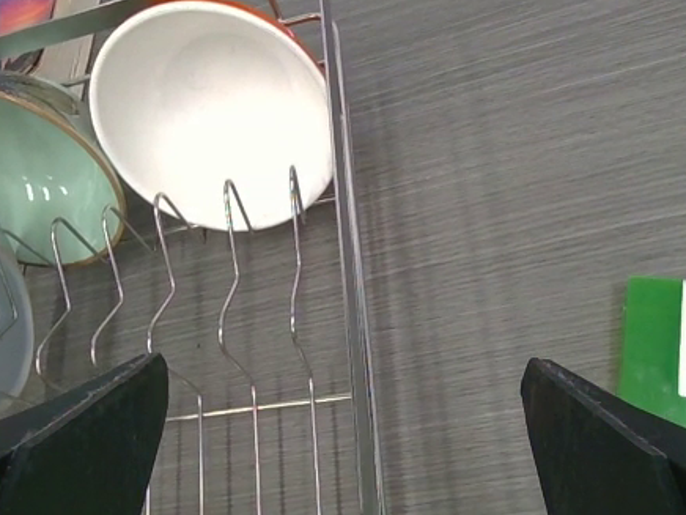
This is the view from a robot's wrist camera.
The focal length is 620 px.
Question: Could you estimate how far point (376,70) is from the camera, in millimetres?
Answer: roughly 390 mm

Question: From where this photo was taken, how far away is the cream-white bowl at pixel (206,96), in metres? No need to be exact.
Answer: roughly 0.29 m

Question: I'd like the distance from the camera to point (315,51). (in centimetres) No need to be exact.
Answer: roughly 41 cm

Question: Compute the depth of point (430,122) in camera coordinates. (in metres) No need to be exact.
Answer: roughly 0.36 m

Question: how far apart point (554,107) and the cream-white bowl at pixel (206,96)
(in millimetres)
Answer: roughly 189 mm

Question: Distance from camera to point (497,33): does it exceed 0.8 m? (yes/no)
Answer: no

